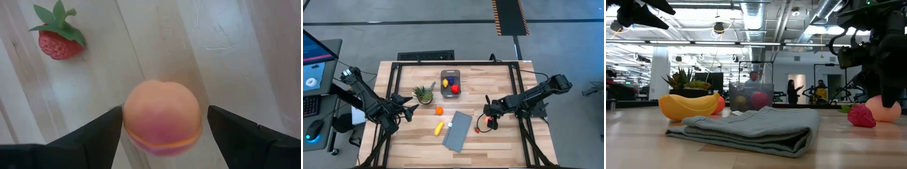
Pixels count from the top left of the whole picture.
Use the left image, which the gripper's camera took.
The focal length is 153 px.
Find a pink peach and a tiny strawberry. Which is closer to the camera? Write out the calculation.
Pink peach: pixel (161, 117), depth: about 8.9 cm
Tiny strawberry: pixel (59, 40), depth: about 11.2 cm
Compare the depths: 8.9 < 11.2
Closer to the camera: pink peach
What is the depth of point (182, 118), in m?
0.090
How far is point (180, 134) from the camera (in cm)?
9.0
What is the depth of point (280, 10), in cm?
10.1
